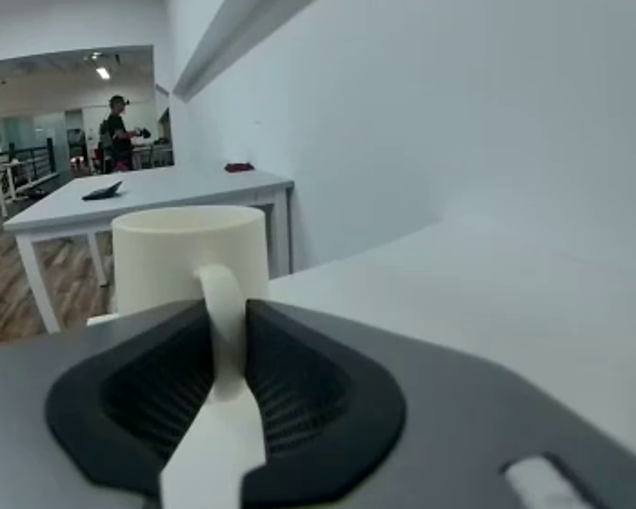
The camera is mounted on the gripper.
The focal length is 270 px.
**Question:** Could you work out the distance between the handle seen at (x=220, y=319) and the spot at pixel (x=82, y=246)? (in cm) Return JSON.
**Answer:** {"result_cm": 282.1}

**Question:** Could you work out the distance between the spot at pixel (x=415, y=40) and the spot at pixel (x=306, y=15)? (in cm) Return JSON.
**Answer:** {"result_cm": 41.1}

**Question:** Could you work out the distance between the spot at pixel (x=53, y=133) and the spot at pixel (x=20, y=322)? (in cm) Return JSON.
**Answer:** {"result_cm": 340.4}

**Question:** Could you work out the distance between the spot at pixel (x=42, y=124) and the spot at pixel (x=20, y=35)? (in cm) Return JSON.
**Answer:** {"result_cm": 159.4}

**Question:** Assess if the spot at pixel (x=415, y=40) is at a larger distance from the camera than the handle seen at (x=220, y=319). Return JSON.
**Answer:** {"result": true}

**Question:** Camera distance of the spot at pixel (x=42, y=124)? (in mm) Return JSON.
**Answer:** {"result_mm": 2370}

